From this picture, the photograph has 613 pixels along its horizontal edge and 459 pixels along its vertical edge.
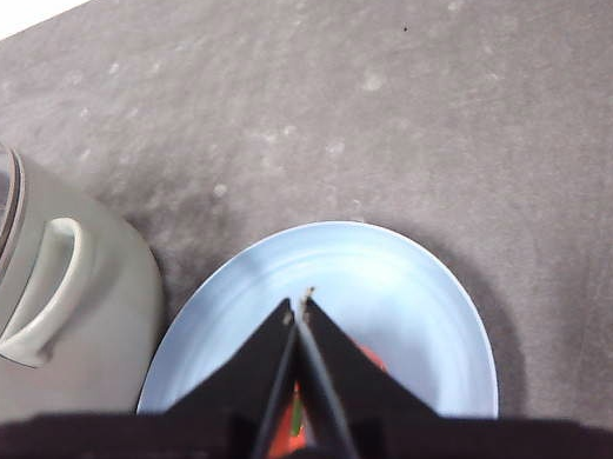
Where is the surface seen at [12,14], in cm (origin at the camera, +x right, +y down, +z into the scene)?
(-47.1, -34.5, 83.4)

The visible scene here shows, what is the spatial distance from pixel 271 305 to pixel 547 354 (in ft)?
0.521

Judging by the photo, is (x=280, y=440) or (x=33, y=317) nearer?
(x=280, y=440)

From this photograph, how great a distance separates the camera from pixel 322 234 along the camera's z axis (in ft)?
1.056

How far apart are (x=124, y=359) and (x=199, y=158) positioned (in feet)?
0.663

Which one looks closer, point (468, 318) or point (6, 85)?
point (468, 318)

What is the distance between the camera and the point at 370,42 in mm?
429

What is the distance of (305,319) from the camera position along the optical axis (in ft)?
0.377

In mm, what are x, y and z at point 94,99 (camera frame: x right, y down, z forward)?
(-243, -150, 602)

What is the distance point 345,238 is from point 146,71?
37.8 centimetres

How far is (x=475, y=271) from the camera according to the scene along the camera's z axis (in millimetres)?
289

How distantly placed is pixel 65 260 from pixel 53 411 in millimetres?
76

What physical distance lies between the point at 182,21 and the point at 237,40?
118 mm

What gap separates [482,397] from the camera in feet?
0.790

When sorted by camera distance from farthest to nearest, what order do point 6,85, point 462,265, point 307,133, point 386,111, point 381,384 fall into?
1. point 6,85
2. point 307,133
3. point 386,111
4. point 462,265
5. point 381,384

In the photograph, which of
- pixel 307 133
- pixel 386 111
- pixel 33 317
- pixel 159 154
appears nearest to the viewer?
pixel 33 317

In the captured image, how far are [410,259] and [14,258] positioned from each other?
0.201m

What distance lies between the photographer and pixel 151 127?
0.514 metres

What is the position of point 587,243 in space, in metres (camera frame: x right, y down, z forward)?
(0.140, 0.007, 0.269)

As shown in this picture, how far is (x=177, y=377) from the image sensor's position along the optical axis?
1.069 feet

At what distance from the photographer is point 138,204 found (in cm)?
45.8

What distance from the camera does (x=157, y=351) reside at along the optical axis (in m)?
0.331

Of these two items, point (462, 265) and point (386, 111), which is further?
point (386, 111)
